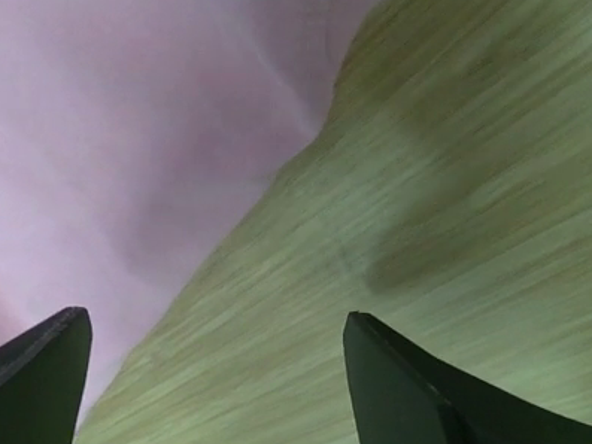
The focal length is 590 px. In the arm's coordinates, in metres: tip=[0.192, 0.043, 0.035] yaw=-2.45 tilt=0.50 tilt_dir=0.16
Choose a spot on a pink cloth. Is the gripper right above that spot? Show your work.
Pink cloth: pixel (21, 102)
Where the gripper would land: (252, 268)
Offset right in the image ~ -0.070 m
Offset up in the image ~ 0.039 m
Image right, in the arm's axes = (cos(yaw), sin(yaw)) = (cos(-2.45), sin(-2.45)) = (-0.770, -0.638)
Image up, in the arm's axes = (-sin(yaw), cos(yaw)) = (0.638, -0.770)
Move = offset right * image right + offset up * image up = -0.070 * (-0.770, -0.638) + 0.039 * (0.638, -0.770) = (0.079, 0.015) m
Target = tip + move = (0.192, 0.043) + (0.079, 0.015) = (0.271, 0.058) m
Distance to move = sqrt(0.079**2 + 0.015**2) = 0.080 m
Lined up (within 0.02 m)? 0.080 >= 0.02, so no
